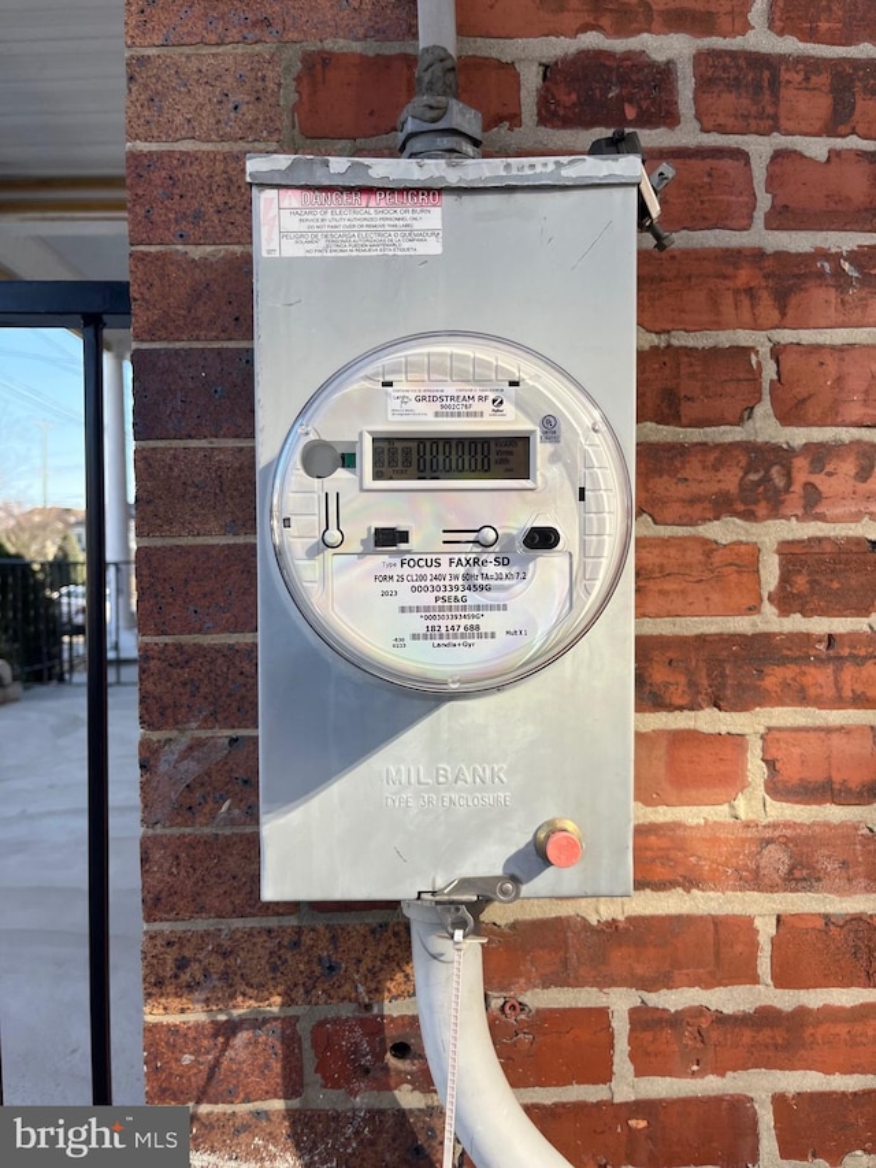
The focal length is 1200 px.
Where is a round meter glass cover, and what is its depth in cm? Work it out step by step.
Location: (452, 511)
Endpoints: (288, 588), (613, 434)
Span in pixels = sqrt((613 - 288)**2 + (588 - 434)**2) = 360 px
True span ~ 17.6 cm
Depth = focal length * true span / span in pixels = 1200 * 17.6 / 360 = 58.7 cm
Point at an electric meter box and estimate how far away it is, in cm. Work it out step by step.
Location: (445, 523)
Endpoints: (445, 162), (445, 885)
Span in pixels = 885 - 162 = 723 px
True span ~ 36.3 cm
Depth = focal length * true span / span in pixels = 1200 * 36.3 / 723 = 60.2 cm
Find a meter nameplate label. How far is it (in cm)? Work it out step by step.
Location: (452, 604)
Endpoints: (331, 604), (570, 604)
Span in pixels = 570 - 331 = 239 px
True span ~ 11.7 cm
Depth = focal length * true span / span in pixels = 1200 * 11.7 / 239 = 58.7 cm
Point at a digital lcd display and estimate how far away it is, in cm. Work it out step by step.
Location: (451, 458)
Endpoints: (371, 458), (529, 458)
Span in pixels = 529 - 371 = 158 px
True span ~ 7.7 cm
Depth = focal length * true span / span in pixels = 1200 * 7.7 / 158 = 58.5 cm
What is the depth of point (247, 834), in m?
0.713
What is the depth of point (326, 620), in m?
0.585
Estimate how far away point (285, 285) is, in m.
0.601
